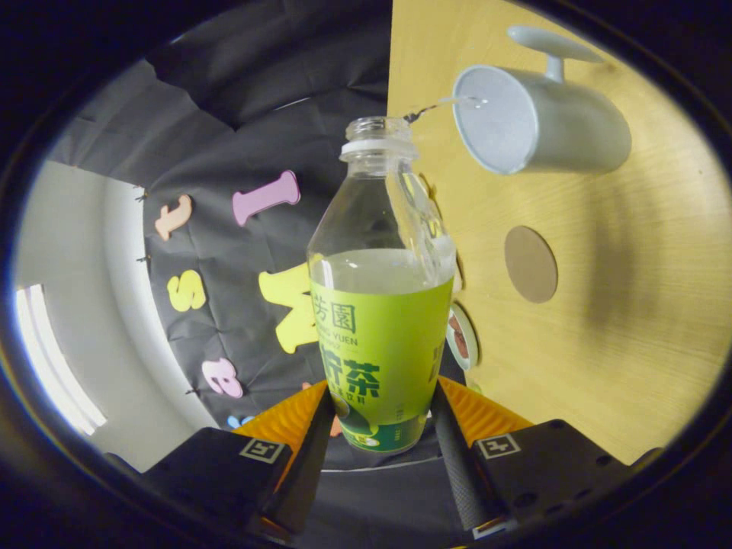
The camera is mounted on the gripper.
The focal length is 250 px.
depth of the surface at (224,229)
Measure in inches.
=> Roughly 32.6 in.
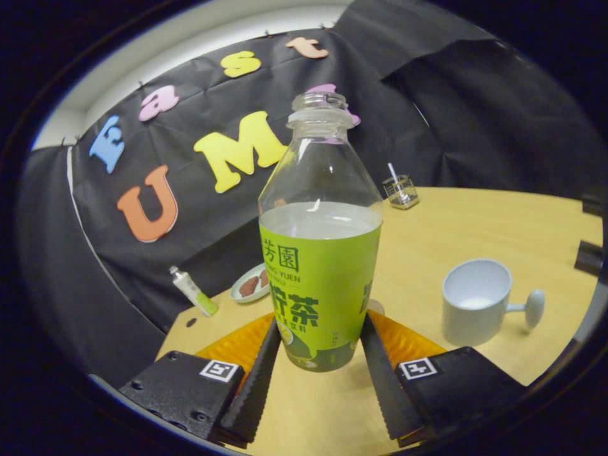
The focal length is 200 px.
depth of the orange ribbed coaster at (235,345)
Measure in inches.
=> Roughly 3.6 in.
